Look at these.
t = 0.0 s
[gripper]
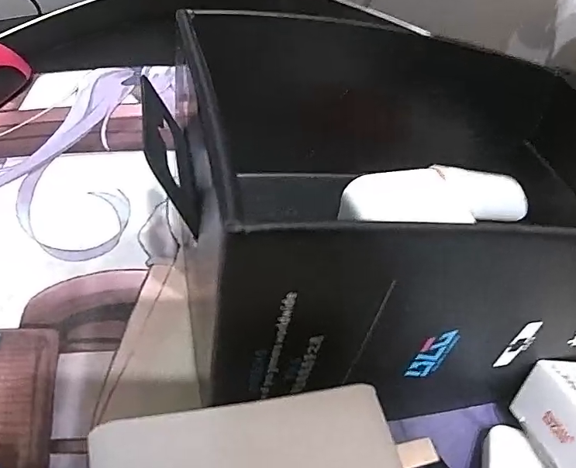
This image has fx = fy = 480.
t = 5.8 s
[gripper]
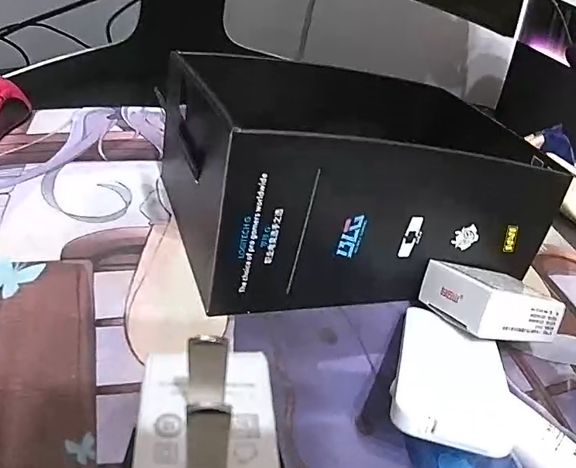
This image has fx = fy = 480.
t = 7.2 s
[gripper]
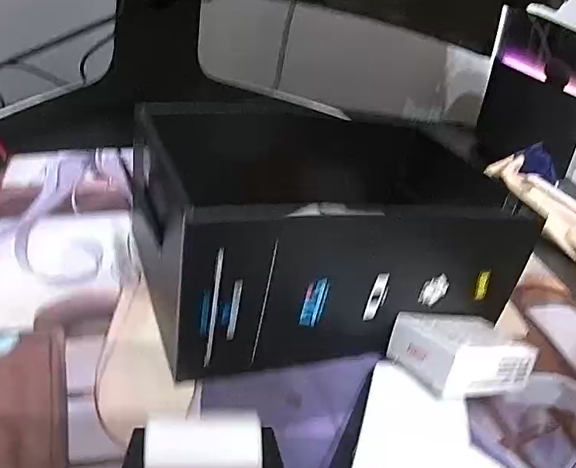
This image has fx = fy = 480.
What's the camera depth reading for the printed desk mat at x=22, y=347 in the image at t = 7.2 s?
Roughly 16.8 centimetres.
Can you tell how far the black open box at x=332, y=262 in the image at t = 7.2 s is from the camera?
Maybe 16.7 centimetres.
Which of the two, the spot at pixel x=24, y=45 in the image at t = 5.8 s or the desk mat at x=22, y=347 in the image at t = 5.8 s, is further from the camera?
The spot at pixel x=24, y=45 in the image at t = 5.8 s, I'd say.
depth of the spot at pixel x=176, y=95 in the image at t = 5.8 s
Looks like 21.3 centimetres.
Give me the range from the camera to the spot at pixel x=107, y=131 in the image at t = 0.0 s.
Maybe 21.8 centimetres.
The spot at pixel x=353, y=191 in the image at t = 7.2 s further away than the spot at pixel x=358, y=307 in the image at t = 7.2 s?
yes
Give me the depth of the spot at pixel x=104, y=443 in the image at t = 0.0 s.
Maybe 6.7 centimetres.
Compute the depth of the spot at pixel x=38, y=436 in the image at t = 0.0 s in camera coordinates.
Roughly 10.4 centimetres from the viewpoint.
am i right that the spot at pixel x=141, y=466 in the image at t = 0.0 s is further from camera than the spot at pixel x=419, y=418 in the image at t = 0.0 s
no
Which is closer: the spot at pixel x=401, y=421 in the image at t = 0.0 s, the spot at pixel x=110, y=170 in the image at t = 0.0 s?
The spot at pixel x=401, y=421 in the image at t = 0.0 s, by the look of it.
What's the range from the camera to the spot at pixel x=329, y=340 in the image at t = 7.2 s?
Somewhere near 18.9 centimetres.
